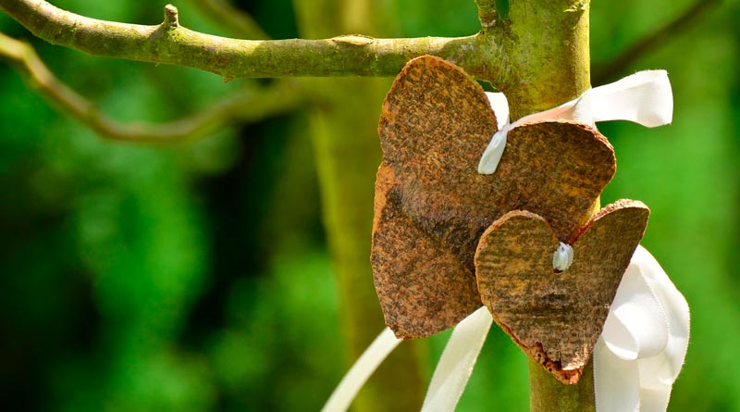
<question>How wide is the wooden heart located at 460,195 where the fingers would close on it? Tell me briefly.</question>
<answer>roughly 7.6 cm</answer>
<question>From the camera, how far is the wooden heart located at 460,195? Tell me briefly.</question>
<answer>The depth is 40.4 cm.</answer>
